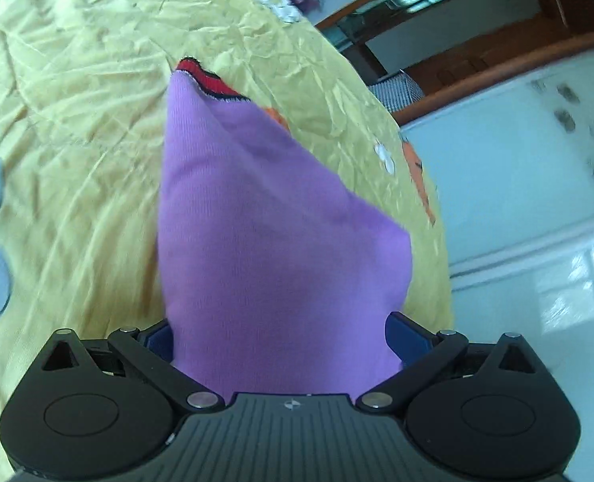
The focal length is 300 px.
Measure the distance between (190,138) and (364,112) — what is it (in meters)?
0.36

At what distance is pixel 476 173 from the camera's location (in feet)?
3.02

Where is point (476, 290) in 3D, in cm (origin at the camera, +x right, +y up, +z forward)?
(51.7, -14.0, 73.7)

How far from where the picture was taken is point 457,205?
0.93 meters

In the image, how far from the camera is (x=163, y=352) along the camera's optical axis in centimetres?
10.4

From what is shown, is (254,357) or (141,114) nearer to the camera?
(254,357)

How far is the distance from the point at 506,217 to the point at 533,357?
925mm

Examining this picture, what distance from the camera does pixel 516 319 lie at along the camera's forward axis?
61.8 centimetres

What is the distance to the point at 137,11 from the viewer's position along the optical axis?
0.15 metres

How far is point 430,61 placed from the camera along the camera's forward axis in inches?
79.40

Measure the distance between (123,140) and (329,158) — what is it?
0.672ft

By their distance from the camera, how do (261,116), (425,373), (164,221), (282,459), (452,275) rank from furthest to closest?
1. (452,275)
2. (261,116)
3. (164,221)
4. (425,373)
5. (282,459)

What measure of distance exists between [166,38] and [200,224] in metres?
0.16

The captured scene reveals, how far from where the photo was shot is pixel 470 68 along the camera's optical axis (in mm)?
1650

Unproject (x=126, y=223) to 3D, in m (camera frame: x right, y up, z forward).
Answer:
(-0.083, 0.009, 0.128)

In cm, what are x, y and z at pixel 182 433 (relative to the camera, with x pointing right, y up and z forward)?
(-2.2, -3.8, 4.6)

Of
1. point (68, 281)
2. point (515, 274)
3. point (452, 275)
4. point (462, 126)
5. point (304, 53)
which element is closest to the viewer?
point (68, 281)

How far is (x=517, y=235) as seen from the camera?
0.72 metres

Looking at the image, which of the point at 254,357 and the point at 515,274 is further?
the point at 515,274

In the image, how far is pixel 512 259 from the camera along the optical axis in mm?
689

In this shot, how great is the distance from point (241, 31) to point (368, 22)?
4.02 m

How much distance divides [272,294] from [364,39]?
4.10 meters
